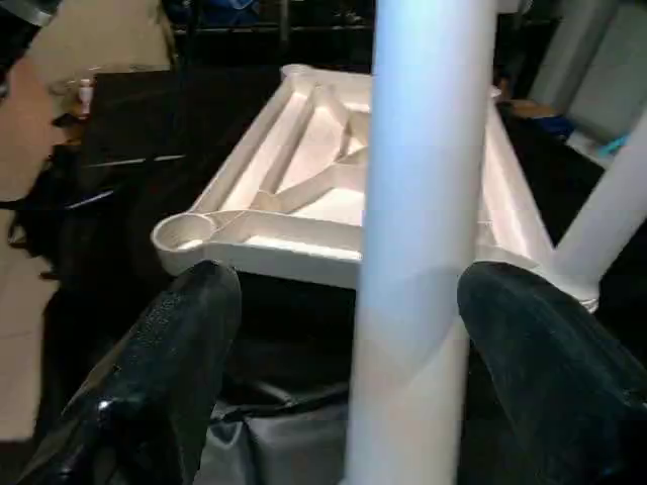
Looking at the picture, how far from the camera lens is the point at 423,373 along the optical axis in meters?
0.127

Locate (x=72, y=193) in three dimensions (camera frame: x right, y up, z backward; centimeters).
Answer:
(-27.8, 5.9, -44.4)

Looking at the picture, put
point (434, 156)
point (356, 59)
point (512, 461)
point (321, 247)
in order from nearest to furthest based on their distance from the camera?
point (434, 156)
point (512, 461)
point (321, 247)
point (356, 59)

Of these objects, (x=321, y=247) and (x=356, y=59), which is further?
(x=356, y=59)

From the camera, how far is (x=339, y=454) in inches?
10.12

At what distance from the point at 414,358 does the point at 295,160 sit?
424 mm

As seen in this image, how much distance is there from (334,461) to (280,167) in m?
0.336

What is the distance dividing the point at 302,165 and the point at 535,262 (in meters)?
0.287

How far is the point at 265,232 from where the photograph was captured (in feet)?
1.288

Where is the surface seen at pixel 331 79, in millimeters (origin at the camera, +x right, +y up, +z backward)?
(15, 280, -670)

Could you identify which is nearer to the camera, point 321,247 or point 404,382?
point 404,382

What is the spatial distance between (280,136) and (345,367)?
1.136 ft

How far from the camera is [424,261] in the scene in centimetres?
12.2

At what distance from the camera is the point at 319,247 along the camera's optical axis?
382 millimetres

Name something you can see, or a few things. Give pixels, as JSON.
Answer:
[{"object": "tube", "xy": [425, 152]}]

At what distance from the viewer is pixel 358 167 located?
1.556ft

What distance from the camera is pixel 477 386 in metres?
0.301

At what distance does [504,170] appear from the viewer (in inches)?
19.90
